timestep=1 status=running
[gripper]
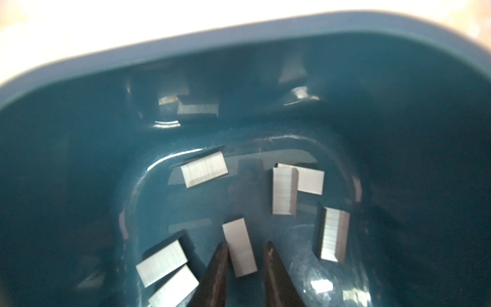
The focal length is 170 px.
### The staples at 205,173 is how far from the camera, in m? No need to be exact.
It's roughly 0.10 m from the lens.

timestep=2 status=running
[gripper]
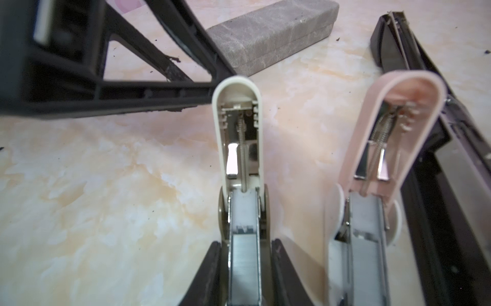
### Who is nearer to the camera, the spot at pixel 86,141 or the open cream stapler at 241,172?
The open cream stapler at 241,172 is closer to the camera.

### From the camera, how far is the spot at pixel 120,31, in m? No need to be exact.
The depth is 0.10 m.

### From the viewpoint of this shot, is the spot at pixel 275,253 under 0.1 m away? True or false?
true

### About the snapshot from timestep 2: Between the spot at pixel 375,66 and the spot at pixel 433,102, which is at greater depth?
The spot at pixel 375,66 is more distant.

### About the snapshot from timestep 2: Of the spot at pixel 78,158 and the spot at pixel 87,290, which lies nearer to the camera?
The nearer one is the spot at pixel 87,290.

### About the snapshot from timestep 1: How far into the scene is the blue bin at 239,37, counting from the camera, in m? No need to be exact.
Depth: 0.04 m.

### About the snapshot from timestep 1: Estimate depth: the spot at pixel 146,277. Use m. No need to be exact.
Depth: 0.09 m.

